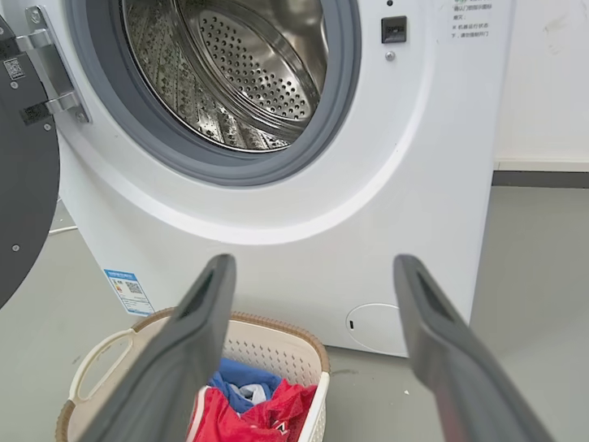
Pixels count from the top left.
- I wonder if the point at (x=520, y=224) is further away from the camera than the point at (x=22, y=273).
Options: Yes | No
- Yes
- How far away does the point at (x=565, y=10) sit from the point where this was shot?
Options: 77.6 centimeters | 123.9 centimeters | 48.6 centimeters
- 77.6 centimeters
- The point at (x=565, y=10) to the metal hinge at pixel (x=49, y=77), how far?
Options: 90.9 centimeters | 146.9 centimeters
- 90.9 centimeters
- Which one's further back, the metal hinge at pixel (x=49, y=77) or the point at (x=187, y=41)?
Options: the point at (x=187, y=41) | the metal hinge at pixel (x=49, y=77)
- the point at (x=187, y=41)
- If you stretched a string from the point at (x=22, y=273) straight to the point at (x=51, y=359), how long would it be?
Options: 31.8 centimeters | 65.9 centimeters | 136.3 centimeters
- 31.8 centimeters
